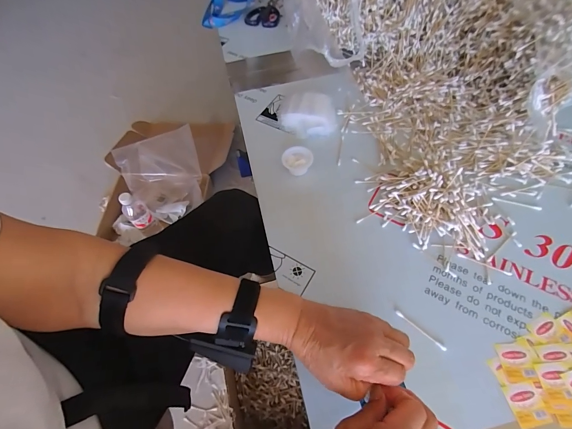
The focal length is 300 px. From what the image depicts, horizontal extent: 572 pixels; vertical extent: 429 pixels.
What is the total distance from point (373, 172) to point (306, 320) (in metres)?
0.322

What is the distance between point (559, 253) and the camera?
43.8cm

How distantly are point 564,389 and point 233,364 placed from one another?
392 mm

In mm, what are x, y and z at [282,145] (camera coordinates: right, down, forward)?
(-7, -127, 548)

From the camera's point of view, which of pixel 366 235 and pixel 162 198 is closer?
pixel 366 235

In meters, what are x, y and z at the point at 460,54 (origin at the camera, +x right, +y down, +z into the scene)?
(0.351, -0.324, 0.601)

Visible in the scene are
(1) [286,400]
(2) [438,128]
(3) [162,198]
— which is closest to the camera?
(2) [438,128]

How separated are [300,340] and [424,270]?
243mm

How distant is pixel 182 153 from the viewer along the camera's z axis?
3.312ft

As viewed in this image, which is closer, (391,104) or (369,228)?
(369,228)

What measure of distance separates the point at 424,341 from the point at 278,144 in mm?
389

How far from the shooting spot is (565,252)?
0.438 metres

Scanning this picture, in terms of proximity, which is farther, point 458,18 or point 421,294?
point 458,18

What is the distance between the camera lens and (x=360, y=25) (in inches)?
23.08

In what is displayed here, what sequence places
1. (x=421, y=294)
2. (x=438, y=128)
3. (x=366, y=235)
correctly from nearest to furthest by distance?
(x=421, y=294) → (x=366, y=235) → (x=438, y=128)

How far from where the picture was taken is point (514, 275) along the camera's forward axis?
1.394 ft

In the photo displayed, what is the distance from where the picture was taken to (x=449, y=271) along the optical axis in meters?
0.433

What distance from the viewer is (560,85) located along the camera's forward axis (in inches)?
18.24

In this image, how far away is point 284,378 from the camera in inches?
27.92

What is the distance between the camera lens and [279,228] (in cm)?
48.2

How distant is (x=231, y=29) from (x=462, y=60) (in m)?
0.557

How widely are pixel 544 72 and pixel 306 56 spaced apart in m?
0.419

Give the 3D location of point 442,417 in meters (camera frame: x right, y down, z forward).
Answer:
(0.184, 0.238, 0.349)
